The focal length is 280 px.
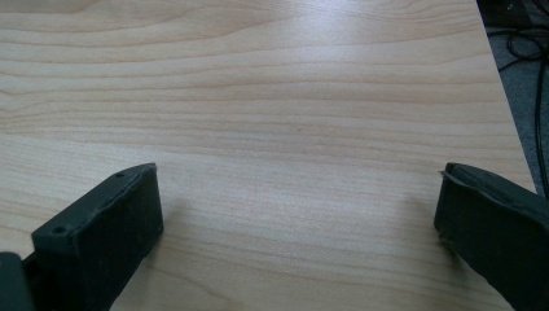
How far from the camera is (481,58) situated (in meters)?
0.136

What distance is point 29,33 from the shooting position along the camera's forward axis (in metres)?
0.153

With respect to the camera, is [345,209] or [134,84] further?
[134,84]

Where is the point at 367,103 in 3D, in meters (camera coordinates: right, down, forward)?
(0.042, -0.023, 0.126)

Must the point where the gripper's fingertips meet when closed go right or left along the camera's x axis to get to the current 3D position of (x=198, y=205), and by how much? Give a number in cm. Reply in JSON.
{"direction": "left", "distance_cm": 3.7}

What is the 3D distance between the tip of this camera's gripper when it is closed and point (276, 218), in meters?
0.021

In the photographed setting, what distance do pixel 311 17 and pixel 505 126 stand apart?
107 millimetres

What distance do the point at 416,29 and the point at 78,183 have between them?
175mm

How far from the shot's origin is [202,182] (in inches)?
4.36

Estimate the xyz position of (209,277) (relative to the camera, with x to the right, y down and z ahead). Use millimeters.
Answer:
(-22, 42, 96)

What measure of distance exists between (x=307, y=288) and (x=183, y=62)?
116 mm

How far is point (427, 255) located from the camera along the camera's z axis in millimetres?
99

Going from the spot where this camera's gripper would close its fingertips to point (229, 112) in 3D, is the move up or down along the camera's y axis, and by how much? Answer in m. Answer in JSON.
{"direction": "up", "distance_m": 0.026}

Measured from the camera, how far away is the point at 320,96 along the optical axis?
129mm

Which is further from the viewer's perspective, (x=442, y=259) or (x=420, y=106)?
(x=420, y=106)

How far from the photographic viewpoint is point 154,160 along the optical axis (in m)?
0.116

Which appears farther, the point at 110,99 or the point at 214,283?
the point at 110,99

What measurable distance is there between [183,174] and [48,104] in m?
0.077

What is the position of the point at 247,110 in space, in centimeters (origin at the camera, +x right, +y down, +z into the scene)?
(-1.2, -2.0, 12.6)

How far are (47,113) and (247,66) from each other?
94 millimetres

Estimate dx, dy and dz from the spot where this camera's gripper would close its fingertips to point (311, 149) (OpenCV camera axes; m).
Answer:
(0.006, -0.009, 0.003)

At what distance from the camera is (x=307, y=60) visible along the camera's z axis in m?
0.139

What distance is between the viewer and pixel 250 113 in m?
0.125

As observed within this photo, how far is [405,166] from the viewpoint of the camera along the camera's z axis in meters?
0.112

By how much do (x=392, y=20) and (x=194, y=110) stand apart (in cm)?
11.6
